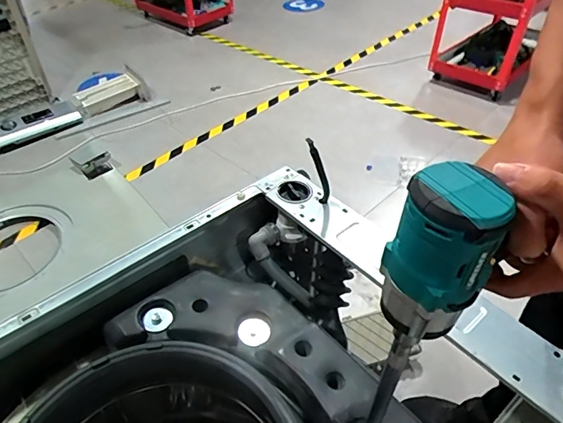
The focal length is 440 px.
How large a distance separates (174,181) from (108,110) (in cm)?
63.1

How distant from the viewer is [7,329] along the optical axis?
55.5 centimetres

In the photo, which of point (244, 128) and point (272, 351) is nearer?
point (272, 351)

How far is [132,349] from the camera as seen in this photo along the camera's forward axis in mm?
548

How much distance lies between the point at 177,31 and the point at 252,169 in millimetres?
1367

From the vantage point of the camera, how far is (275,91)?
2095 mm

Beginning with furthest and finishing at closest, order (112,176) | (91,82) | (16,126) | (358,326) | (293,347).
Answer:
(91,82), (16,126), (112,176), (358,326), (293,347)

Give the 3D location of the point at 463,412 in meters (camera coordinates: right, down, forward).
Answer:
(0.350, 0.388, 0.871)

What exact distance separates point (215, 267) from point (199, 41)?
216.8 cm

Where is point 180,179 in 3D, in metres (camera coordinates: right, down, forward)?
(-0.389, -0.123, 1.673)

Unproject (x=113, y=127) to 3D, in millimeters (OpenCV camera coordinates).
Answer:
(-734, -367, 1878)

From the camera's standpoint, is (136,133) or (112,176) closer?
(112,176)

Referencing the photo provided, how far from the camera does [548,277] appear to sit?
0.967ft

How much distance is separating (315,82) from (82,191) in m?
1.21

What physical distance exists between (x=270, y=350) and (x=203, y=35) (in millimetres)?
2441

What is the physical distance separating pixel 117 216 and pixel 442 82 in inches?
60.05

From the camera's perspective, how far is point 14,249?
1347mm

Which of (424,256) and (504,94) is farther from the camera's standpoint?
(504,94)

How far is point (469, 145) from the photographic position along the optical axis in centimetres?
171.7

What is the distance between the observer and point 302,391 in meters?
0.57

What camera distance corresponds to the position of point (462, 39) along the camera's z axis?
220.8cm

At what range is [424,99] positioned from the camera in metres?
1.97

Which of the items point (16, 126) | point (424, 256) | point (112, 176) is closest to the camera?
point (424, 256)
